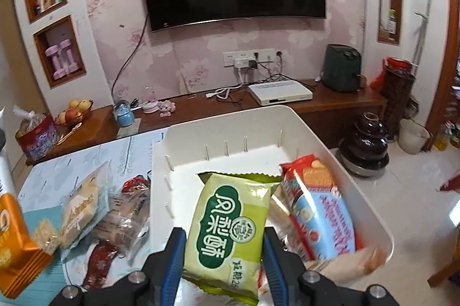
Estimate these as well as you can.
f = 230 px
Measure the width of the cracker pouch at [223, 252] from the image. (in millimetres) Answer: 37 millimetres wide.
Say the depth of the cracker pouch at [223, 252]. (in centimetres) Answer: 10.9 centimetres from the camera.
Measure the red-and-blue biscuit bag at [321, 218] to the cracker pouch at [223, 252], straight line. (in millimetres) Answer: Roughly 182 millimetres in a straight line.
